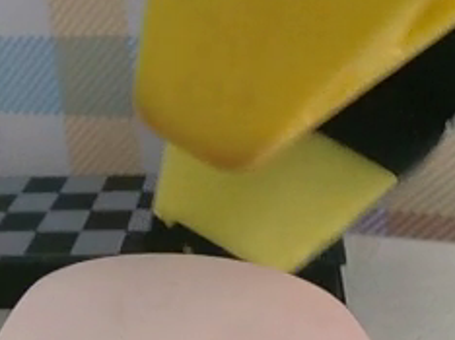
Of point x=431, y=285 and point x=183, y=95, point x=183, y=95 is higher.
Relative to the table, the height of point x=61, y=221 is 4.2cm.
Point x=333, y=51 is 31.6cm above the table.
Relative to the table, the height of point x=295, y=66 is 31.5cm.
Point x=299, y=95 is 31.2cm above the table.
